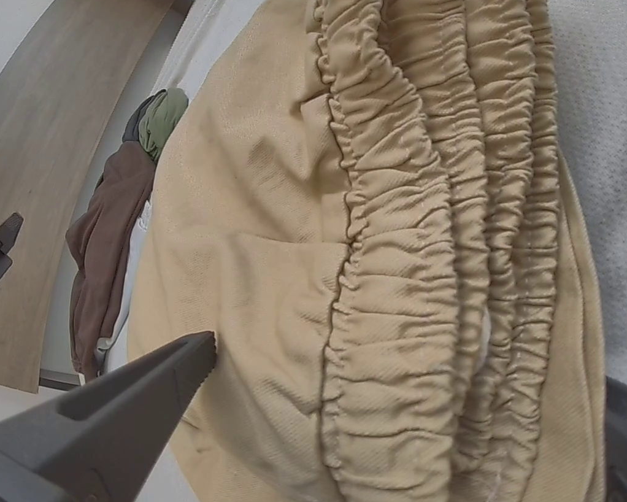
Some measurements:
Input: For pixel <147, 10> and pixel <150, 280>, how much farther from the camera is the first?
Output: 0.770 m.
